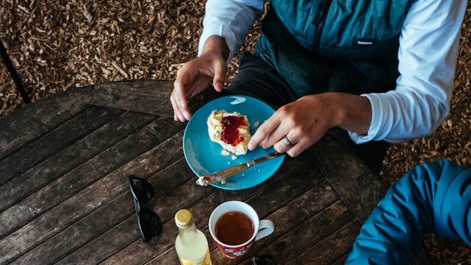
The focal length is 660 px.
- depth at the black sunglasses: 1.3 metres
- line length the white ceramic mug located at [251, 214] to the teal ceramic plate located at [210, 150]: 0.2 metres
- measured distance pixel [112, 185] to the black sunglasses located at [144, 213]: 0.1 metres
- measured depth of pixel [272, 79]: 1.6 metres
- depth reading for the white ceramic mug: 1.3 metres
- the butter knife depth estimate: 1.4 metres
